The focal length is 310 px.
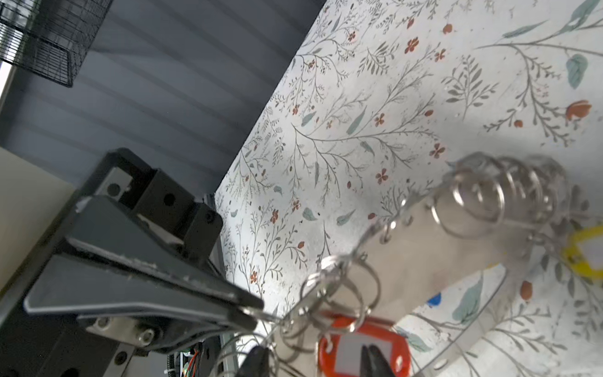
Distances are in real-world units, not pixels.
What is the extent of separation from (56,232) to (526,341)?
0.226m

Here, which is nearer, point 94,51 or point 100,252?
point 100,252

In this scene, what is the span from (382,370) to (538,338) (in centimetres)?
12.7

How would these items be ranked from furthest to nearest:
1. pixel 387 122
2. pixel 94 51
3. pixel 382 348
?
pixel 94 51 → pixel 387 122 → pixel 382 348

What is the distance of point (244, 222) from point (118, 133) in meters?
0.314

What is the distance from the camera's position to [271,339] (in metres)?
0.111

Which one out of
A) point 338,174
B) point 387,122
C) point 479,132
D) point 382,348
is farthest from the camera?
point 338,174

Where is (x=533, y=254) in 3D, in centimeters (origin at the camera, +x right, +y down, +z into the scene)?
(12.9, 3.4, 16.6)

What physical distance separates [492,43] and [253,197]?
1.191 ft

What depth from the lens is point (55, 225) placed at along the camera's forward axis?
14.0 centimetres

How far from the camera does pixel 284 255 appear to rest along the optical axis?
14.40 inches

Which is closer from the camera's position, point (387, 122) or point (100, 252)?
point (100, 252)

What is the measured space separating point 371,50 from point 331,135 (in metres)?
0.106

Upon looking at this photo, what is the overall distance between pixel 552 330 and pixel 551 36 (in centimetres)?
17.5

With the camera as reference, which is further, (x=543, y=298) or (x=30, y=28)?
(x=30, y=28)

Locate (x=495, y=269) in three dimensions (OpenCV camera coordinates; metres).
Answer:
(0.116, 0.045, 0.179)

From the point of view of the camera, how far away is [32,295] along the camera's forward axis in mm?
114

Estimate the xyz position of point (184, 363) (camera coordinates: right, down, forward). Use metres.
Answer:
(-0.167, 0.236, 0.457)

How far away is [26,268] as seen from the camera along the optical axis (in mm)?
130

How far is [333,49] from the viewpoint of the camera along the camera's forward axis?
452 mm

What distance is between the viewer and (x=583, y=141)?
0.165m

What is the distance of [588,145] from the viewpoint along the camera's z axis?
0.533 ft

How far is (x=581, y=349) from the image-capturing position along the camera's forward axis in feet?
0.455
